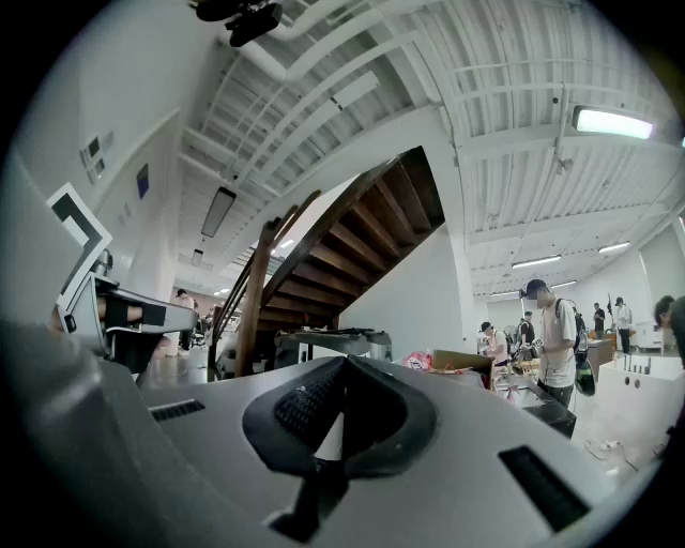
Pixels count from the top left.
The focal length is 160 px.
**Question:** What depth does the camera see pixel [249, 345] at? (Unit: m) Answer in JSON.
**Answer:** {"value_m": 1.66}

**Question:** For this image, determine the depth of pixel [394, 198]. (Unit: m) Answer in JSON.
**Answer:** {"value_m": 1.71}

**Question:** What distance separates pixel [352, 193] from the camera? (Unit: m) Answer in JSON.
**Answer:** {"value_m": 1.40}

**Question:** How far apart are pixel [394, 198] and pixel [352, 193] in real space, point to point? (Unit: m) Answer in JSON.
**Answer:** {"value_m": 0.58}

